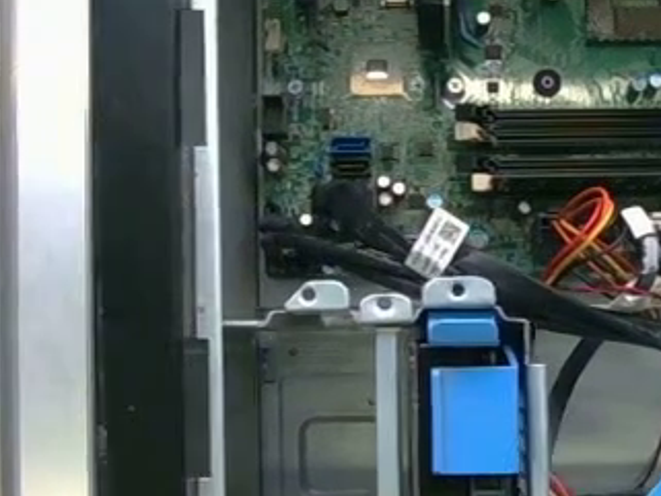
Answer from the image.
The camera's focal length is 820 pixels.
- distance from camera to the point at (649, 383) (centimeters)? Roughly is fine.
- About 34 centimeters
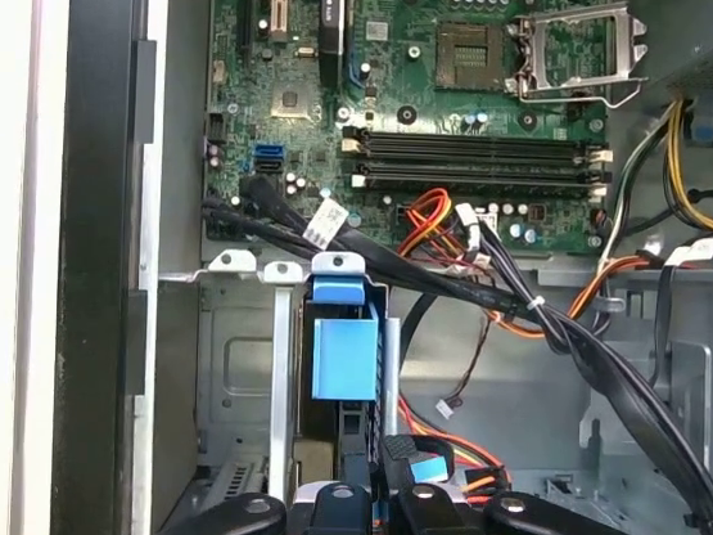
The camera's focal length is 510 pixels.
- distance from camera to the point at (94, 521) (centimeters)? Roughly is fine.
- About 14 centimeters
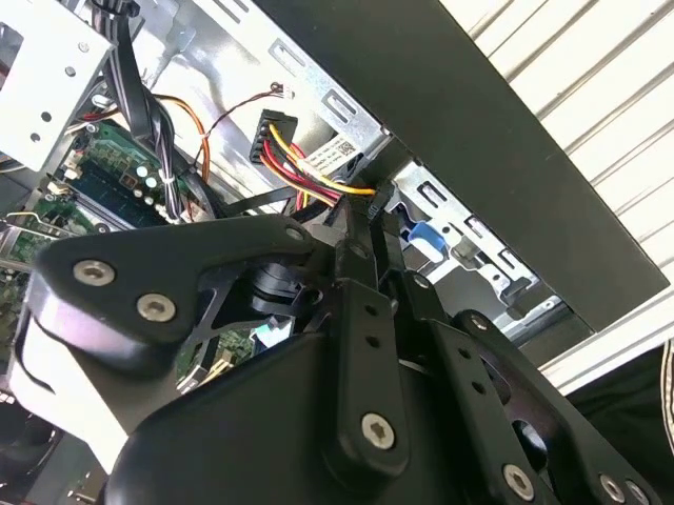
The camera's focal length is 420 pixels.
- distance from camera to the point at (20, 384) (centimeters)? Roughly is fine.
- About 7 centimeters
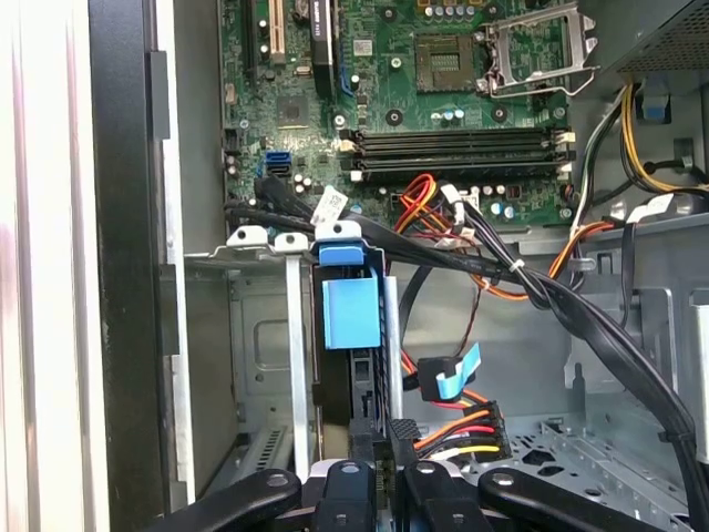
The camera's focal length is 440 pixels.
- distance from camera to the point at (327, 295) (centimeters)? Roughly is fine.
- About 16 centimeters
